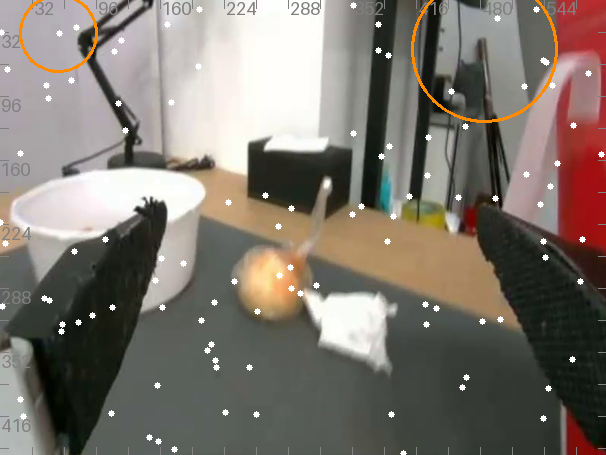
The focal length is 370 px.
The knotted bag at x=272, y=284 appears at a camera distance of 45 cm.
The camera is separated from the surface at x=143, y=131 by 111 cm.
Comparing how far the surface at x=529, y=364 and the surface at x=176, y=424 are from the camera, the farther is the surface at x=529, y=364.
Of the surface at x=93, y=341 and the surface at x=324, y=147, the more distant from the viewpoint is the surface at x=324, y=147.
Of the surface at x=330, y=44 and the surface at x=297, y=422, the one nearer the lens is the surface at x=297, y=422.
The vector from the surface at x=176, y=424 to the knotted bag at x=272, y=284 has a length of 16 cm.
